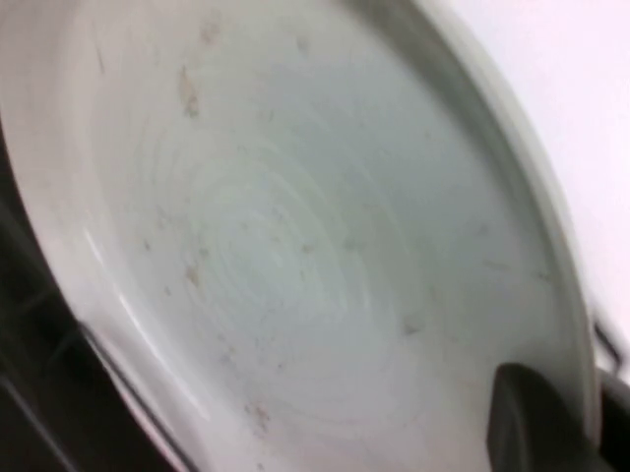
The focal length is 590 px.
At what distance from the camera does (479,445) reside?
13.8 centimetres

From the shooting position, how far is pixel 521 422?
0.091 meters

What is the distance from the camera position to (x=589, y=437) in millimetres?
97

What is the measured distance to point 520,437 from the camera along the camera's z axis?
88 millimetres

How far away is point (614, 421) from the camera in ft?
0.311

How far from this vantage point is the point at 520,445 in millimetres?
86

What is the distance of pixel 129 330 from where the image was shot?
214 millimetres

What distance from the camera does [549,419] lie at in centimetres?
9.0

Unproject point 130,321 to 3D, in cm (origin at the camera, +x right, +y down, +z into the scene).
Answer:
(-6.3, 2.8, 21.3)

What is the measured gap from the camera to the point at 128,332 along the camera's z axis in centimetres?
21.4
